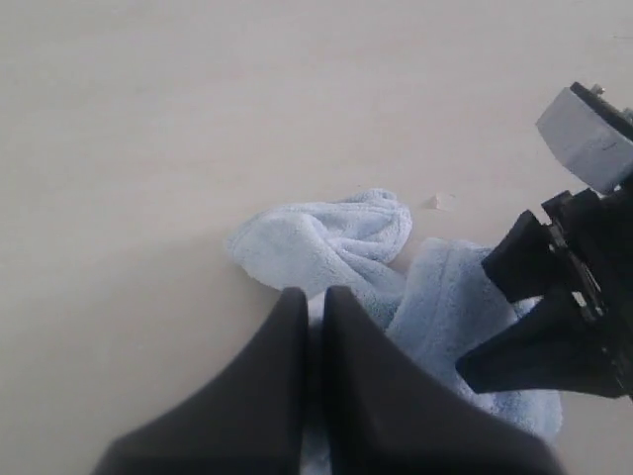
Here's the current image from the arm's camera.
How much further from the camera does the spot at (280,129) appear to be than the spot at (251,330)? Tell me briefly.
About 10.1 cm further away.
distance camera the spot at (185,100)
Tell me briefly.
Roughly 52.7 cm from the viewpoint.
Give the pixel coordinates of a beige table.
(149,119)
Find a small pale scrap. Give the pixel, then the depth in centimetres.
(440,201), 45.6 cm
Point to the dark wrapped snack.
I can't answer that: there isn't a dark wrapped snack in the photo.
